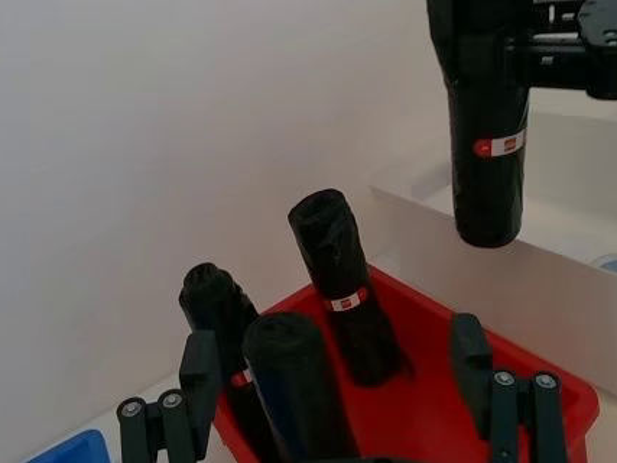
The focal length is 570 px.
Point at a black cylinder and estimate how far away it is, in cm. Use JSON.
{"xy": [283, 343], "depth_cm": 27.2}
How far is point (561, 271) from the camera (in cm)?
35.7
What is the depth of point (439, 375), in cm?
43.1
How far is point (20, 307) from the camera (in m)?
0.461
